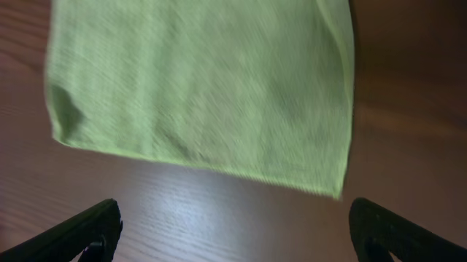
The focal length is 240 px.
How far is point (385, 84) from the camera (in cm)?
18.5
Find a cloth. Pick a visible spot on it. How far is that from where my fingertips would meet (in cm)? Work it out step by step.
Where the fingertips would meet: pixel (230, 216), depth ~ 9.5 cm
Cloth: pixel (203, 84), depth ~ 21.4 cm
Forward = object depth - fingertip depth = 21.4 - 9.5 = 11.9 cm
Right of the fingertips ~ -2.5 cm
Down from the fingertips ~ -7.6 cm
Total distance = sqrt(forward**2 + right**2 + down**2) = sqrt(11.9**2 + (-2.5)**2 + (-7.6)**2) = 14.3 cm
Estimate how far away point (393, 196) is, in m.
0.189
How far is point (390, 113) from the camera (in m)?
0.186
